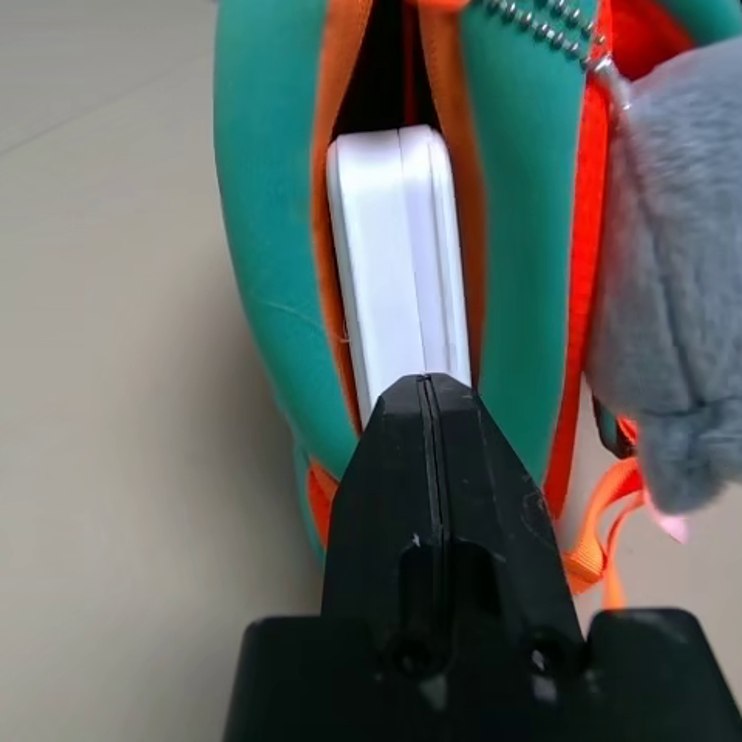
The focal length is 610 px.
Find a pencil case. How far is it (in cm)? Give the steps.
Pixel: (398, 255)
Edge pixels: (340, 282), (461, 268)
Span in pixels = √((461 − 340)² + (282 − 268)²) = 122 px
Real span ≈ 2.9 cm
Depth = focal length × real span ÷ span in pixels = 610 × 2.9 ÷ 122 = 14.5 cm
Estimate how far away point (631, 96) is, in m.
0.13
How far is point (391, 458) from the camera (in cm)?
9.2
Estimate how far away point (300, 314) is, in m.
0.15
